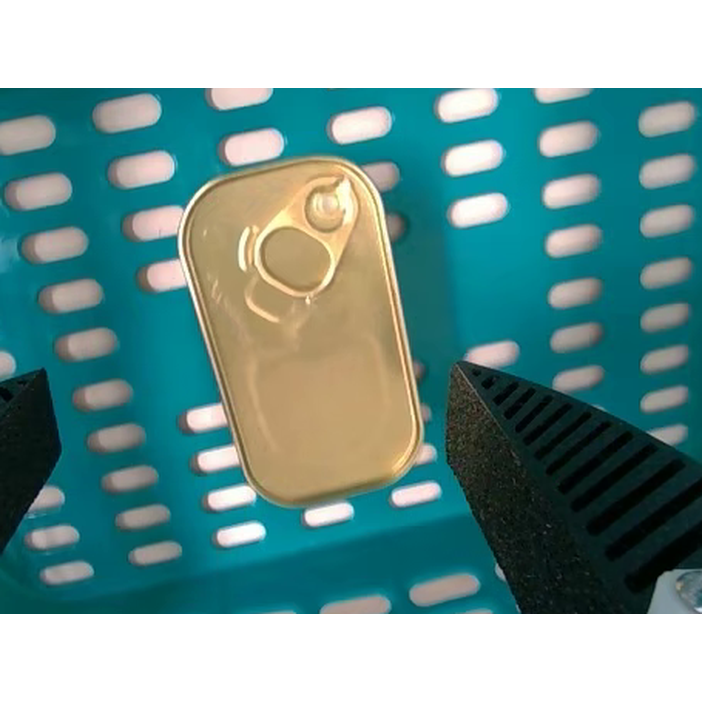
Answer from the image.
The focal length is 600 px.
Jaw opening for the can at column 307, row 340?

Close to 5.5 cm.

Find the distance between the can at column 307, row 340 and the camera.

About 16.7 cm from the camera.

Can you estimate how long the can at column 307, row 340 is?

It's about 9.7 cm long.

